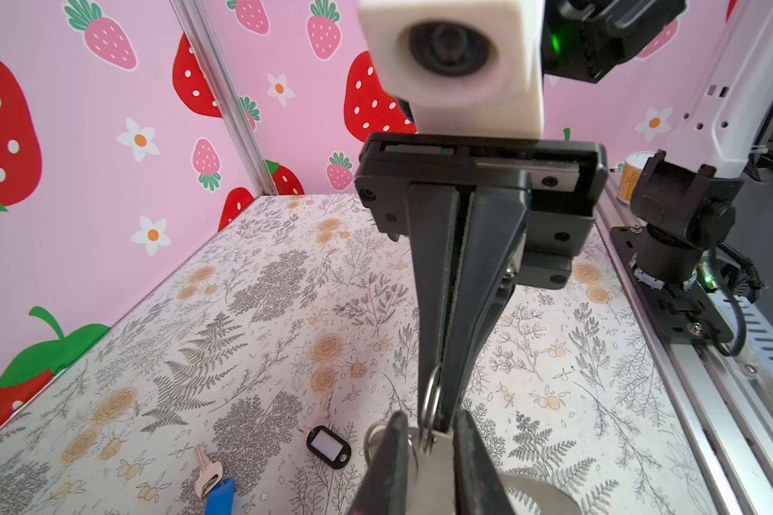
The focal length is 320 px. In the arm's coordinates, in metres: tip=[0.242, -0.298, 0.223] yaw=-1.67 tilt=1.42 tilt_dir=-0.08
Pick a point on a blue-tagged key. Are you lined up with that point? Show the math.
Blue-tagged key: at (214, 485)
Where the gripper would land if lowered straight down: below the picture
Gap right in the picture ≈ -0.228 m
Gap up in the picture ≈ 0.073 m
Picture right, in the arm's axes = (cos(yaw), sin(yaw)) = (cos(-1.67), sin(-1.67)) = (-0.099, -0.995)
Picture up, in the arm's axes = (-sin(yaw), cos(yaw)) = (0.995, -0.099)
Move = gap right × picture right + gap up × picture up = -0.228 × (-0.099, -0.995) + 0.073 × (0.995, -0.099) = (0.095, 0.220) m
Goal = tip + move = (0.242, -0.298) + (0.095, 0.220) = (0.337, -0.078) m
Distance to move = √(0.095² + 0.220²) = 0.240 m
Lined up (within 0.02 m)? 0.240 ≥ 0.02, so no
